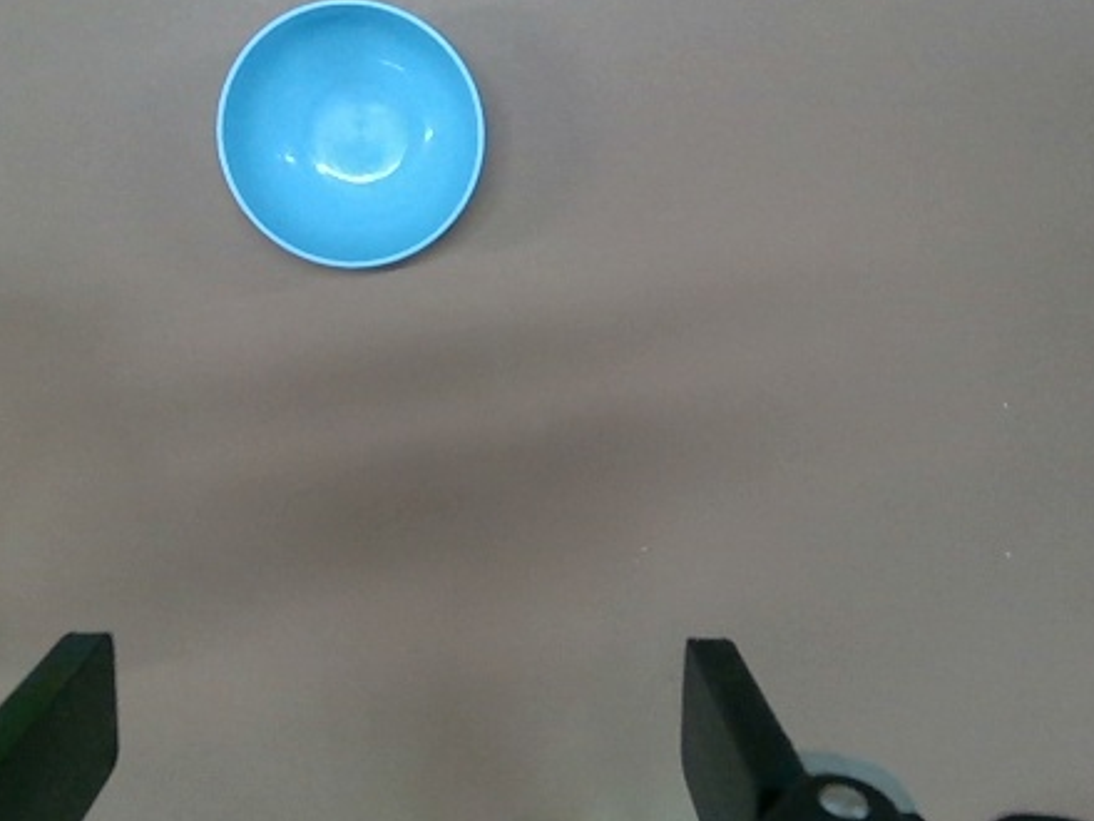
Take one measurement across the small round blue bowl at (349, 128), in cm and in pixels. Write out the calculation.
Physical size: about 13.6 cm
Edge pixels: (217, 133), (483, 133)
Size in the image = 483 - 217 = 266 px
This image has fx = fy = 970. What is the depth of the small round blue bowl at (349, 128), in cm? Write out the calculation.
Distance = focal length * physical size / size in the image = 970 * 13.6 / 266 = 49.6 cm
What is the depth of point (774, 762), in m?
0.11
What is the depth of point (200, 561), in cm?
58.4
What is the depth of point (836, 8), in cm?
53.4
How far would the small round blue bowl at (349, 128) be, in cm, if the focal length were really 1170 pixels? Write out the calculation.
Distance = focal length * physical size / size in the image = 1170 * 13.6 / 266 = 59.8 cm
